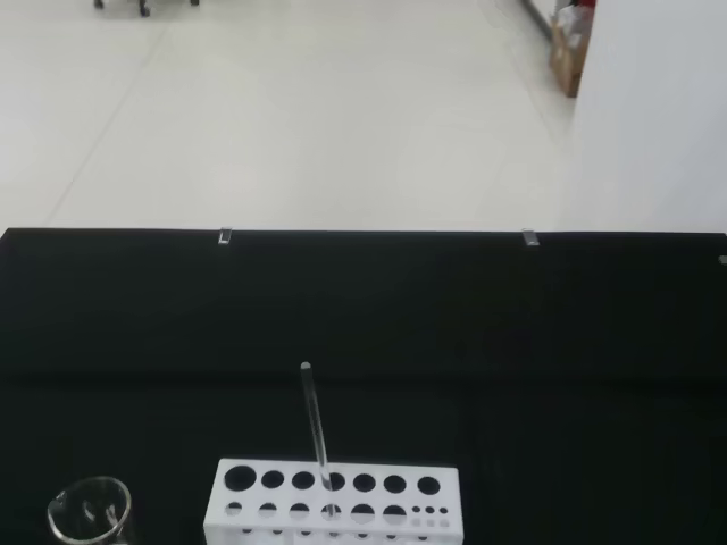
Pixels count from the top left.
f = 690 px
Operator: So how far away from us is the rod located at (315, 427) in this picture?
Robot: 59.3 cm, roughly.
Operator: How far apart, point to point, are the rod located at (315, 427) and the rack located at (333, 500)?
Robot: About 8.5 cm.
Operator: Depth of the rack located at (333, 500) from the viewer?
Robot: It's roughly 63.1 cm from the lens.
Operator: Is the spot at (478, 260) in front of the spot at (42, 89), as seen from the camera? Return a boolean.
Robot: true
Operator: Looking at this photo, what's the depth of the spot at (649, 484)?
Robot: Roughly 75.7 cm from the viewpoint.
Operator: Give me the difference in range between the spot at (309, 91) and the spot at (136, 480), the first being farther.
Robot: Approximately 245.9 cm.
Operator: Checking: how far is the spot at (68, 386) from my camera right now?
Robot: Roughly 84.6 cm.
